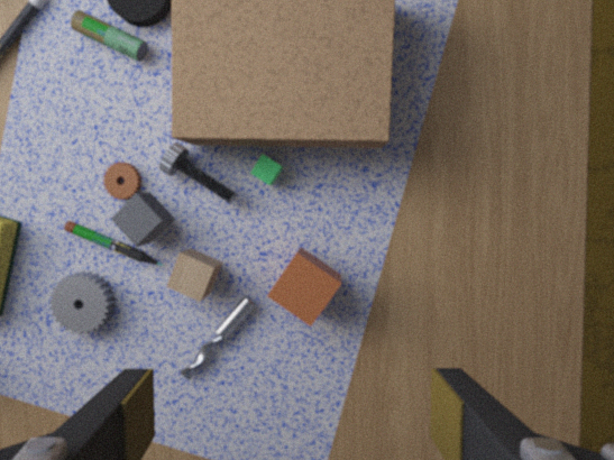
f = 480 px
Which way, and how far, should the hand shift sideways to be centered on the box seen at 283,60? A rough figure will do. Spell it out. Six millimetres left
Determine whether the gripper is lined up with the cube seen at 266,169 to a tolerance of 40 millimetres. No
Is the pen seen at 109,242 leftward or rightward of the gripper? Left
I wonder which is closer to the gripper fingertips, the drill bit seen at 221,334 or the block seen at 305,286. The block
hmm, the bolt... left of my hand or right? Left
